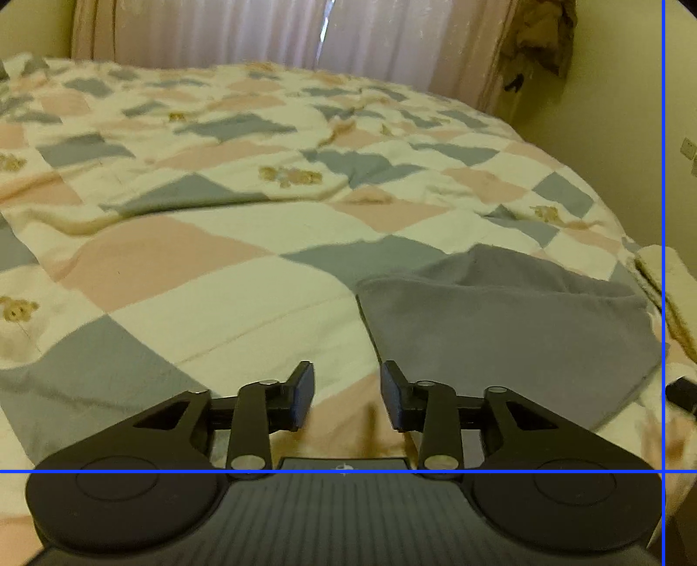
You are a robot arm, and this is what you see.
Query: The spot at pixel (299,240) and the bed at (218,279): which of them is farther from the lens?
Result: spot at pixel (299,240)
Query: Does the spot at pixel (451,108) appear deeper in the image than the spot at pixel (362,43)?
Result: no
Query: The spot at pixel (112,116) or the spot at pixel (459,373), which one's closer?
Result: spot at pixel (459,373)
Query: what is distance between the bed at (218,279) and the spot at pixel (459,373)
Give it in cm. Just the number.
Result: 17.7
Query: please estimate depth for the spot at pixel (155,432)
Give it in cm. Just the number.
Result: 6.4
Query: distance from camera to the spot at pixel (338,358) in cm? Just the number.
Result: 19.8
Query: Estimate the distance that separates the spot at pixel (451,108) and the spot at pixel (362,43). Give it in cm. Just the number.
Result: 84.9
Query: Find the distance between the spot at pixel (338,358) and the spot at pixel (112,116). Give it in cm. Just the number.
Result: 67.0
